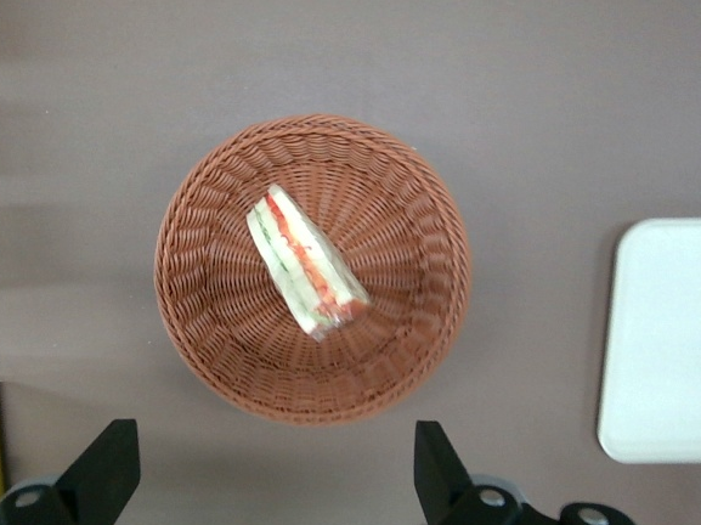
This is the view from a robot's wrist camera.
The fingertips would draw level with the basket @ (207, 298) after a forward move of 322 millimeters.
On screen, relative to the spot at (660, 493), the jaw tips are higher.
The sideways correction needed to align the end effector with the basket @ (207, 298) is 97 millimeters to the left.
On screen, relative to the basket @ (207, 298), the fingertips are lower.
